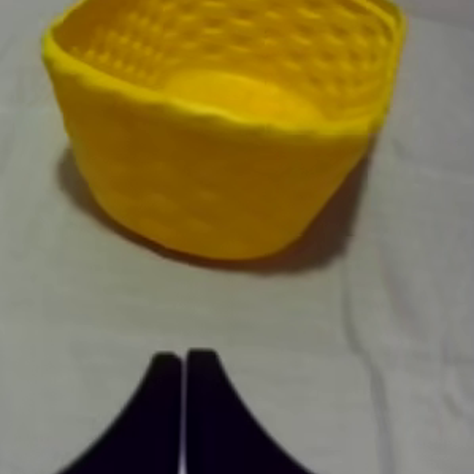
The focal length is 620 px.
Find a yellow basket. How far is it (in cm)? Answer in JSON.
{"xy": [221, 57], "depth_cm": 46.6}
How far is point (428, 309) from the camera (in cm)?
33.6
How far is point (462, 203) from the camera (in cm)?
40.6
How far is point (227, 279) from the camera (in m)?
0.34
